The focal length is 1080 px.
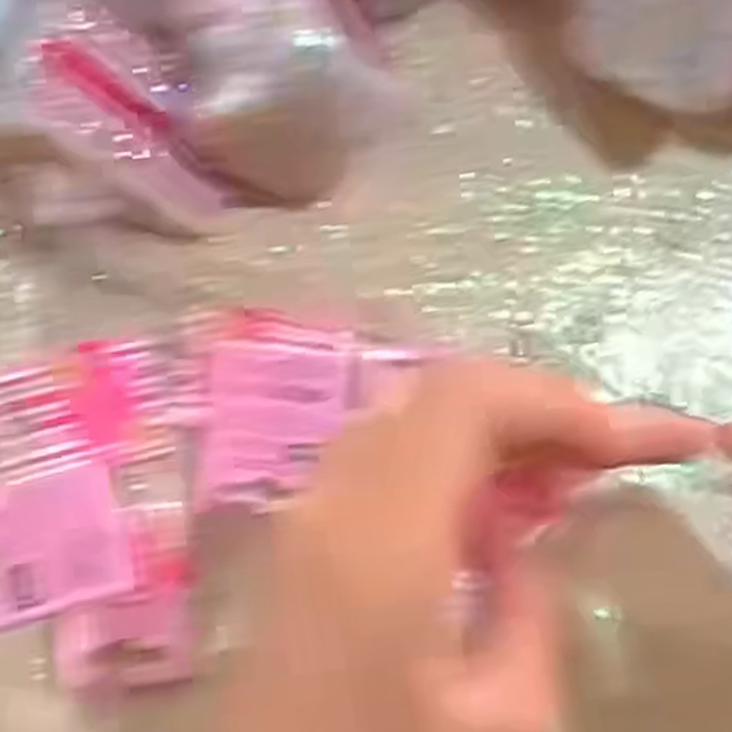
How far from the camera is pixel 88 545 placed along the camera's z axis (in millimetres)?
351

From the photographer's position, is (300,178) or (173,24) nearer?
(173,24)

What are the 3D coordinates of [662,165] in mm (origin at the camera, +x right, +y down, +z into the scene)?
(106, -72, 410)

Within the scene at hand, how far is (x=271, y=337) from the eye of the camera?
1.240ft

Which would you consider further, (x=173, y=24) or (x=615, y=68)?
(x=615, y=68)

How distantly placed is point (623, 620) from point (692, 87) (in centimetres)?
17.9

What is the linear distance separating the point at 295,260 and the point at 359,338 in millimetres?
37

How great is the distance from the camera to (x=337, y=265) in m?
0.39

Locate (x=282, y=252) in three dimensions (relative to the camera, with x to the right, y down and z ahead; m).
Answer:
(-0.031, -0.040, 0.387)

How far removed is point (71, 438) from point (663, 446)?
0.660ft

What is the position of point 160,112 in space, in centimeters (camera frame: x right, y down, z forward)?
(-6.8, -8.3, 35.6)

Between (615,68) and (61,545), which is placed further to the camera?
(615,68)

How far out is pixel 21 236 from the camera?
0.36 metres

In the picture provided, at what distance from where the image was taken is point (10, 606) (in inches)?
13.41

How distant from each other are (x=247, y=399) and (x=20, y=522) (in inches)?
3.39

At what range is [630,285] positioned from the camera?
405mm

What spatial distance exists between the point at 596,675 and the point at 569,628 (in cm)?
1.7

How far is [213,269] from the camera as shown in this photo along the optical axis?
381 millimetres

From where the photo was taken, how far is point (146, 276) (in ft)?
1.23

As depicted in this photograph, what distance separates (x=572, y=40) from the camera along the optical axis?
0.39 metres

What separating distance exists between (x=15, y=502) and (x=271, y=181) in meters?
0.14
